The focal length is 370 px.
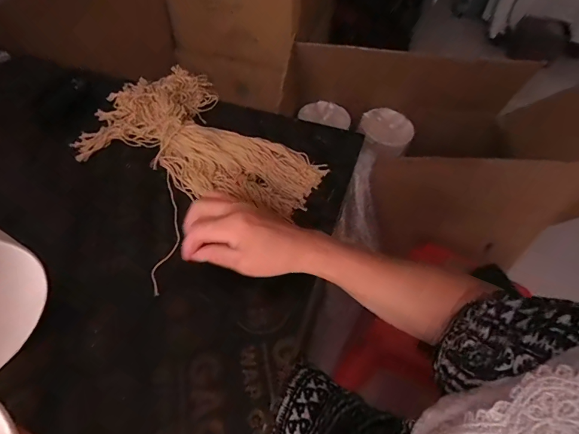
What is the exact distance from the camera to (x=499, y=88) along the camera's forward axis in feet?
3.553

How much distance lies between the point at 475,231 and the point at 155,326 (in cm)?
75.7

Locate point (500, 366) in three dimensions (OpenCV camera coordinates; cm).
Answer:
(14.1, 10.0, 24.9)

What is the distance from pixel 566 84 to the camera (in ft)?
3.380

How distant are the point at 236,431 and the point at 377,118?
0.976 metres

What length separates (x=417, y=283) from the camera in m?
0.389

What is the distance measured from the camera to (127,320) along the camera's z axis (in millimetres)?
399

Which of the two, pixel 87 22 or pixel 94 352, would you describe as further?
pixel 87 22

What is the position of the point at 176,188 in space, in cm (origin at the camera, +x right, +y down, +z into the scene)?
(-15.2, -3.9, 49.9)

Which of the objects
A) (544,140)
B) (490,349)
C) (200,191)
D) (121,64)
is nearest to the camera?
(490,349)

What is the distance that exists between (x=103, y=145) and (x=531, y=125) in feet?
4.250

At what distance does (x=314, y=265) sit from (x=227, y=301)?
0.349ft

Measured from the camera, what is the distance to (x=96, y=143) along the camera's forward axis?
21.52 inches

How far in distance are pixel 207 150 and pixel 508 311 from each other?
39.9 centimetres

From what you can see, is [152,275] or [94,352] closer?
[94,352]

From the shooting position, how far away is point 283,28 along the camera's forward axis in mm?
1270

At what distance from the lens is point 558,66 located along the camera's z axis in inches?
39.59

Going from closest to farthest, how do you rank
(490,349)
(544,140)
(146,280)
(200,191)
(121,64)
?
1. (490,349)
2. (146,280)
3. (200,191)
4. (544,140)
5. (121,64)

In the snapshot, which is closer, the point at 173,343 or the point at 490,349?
the point at 490,349

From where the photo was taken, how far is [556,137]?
4.223ft

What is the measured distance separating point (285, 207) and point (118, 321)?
23.0 cm

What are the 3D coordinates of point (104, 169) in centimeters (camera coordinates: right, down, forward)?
(-26.2, -6.7, 52.7)

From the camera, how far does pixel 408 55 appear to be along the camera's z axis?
1.012 m
